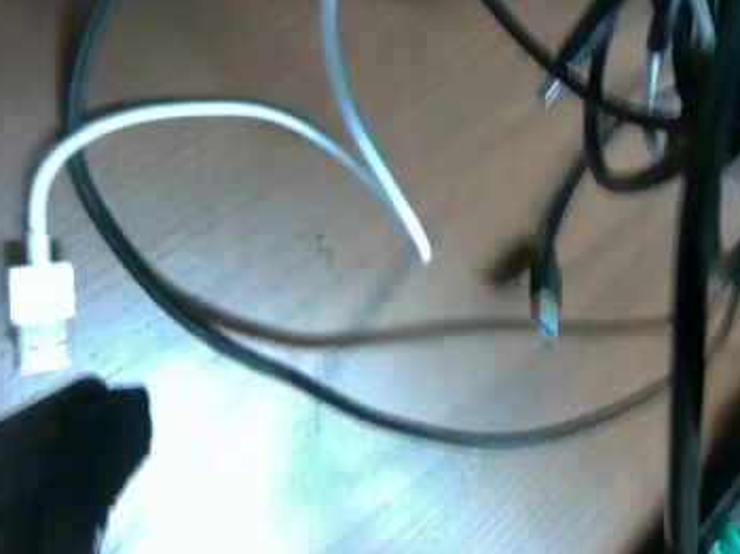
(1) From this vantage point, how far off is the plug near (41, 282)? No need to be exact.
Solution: 18cm
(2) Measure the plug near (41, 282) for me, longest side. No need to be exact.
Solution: 3cm
